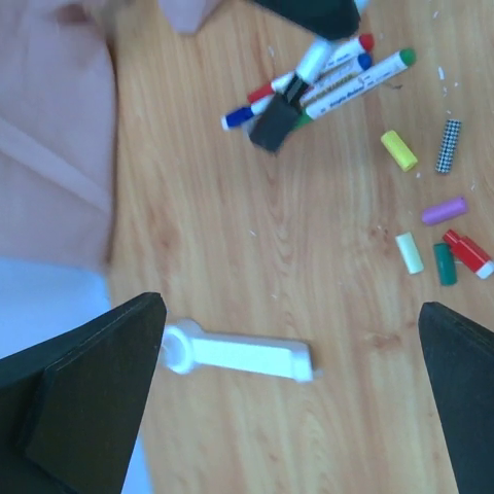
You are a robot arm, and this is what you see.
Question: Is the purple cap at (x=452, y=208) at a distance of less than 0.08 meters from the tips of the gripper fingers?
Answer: no

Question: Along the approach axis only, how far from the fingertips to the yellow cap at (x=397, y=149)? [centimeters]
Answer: 18.2 centimeters

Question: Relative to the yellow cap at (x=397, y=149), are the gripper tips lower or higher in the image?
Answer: lower

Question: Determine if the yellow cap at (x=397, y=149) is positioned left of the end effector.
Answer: no

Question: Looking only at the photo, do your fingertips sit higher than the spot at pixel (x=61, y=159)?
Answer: no

